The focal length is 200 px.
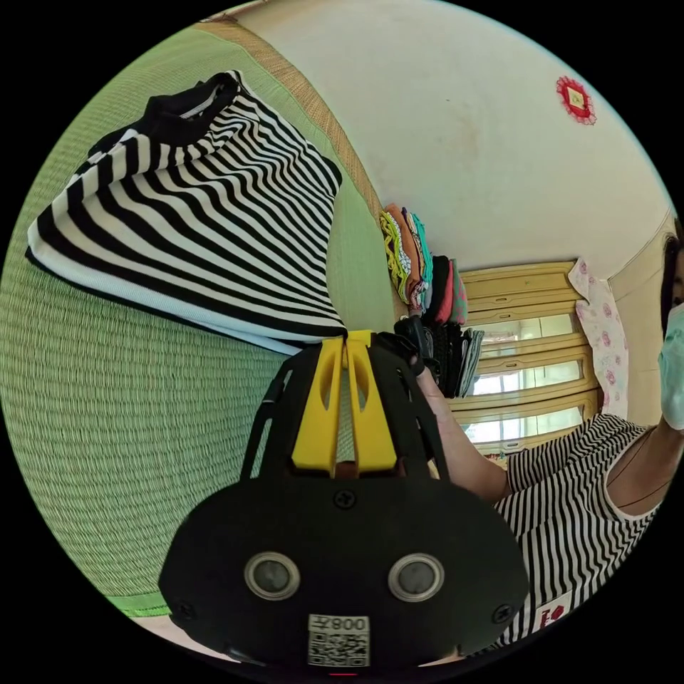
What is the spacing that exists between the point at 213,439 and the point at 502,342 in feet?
5.343

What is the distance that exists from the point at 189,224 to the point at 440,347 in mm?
1120

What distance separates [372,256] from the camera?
53.4 centimetres

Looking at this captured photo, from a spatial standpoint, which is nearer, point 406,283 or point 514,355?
point 406,283

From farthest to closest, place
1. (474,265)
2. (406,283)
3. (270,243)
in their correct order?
1. (474,265)
2. (406,283)
3. (270,243)

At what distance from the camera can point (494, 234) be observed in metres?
0.909

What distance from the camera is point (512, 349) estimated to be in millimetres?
1147

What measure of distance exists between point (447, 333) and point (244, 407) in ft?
3.628

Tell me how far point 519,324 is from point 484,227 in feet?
2.474

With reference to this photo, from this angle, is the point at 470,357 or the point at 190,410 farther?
the point at 470,357

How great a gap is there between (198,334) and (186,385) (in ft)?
0.120

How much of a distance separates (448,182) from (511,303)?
3.280 ft

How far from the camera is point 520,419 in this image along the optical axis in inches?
43.71

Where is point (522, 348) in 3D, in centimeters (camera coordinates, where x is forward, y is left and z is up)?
(111.2, -126.8, 0.5)

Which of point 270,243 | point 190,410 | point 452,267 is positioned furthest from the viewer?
point 452,267

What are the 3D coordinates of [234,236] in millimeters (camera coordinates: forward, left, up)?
(140, 95, 96)

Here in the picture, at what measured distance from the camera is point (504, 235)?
0.899 metres

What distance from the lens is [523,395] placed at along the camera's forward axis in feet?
3.572

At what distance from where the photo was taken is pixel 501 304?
3.876 feet

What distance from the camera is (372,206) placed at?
25.11 inches

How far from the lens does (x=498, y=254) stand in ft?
3.628

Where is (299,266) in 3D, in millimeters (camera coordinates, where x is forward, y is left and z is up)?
(216, 54, 94)
